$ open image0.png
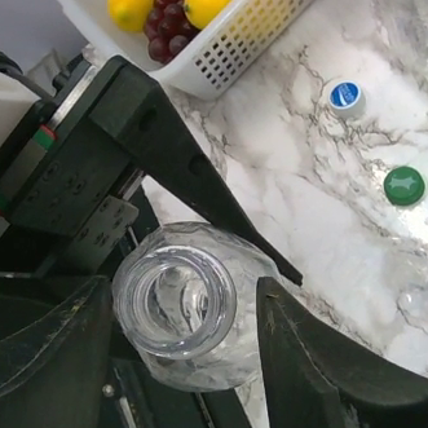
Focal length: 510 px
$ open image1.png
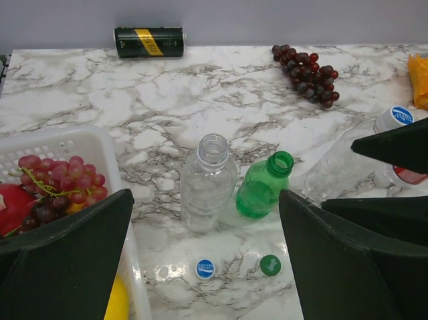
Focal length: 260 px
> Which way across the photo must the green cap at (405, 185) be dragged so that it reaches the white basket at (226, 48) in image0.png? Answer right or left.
Left
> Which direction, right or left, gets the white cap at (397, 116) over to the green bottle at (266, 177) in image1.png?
Left
